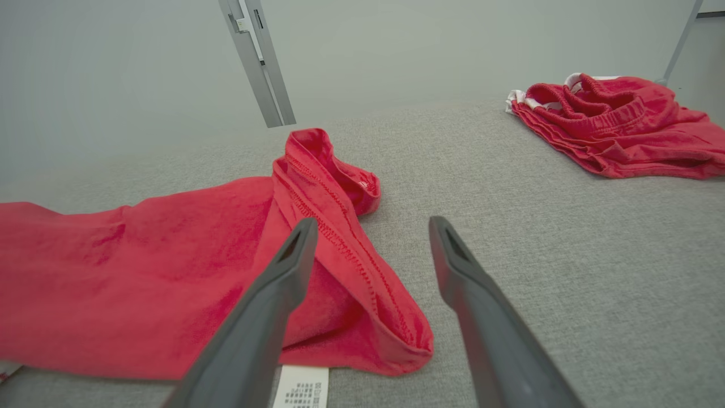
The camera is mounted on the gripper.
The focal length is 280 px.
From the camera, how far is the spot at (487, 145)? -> 0.280 meters
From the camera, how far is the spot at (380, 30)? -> 0.596 meters
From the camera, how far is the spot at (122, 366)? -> 0.148 meters
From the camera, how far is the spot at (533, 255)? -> 0.176 meters
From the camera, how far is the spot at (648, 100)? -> 0.233 meters
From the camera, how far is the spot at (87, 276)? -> 0.184 meters
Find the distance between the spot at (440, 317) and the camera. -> 0.156 meters
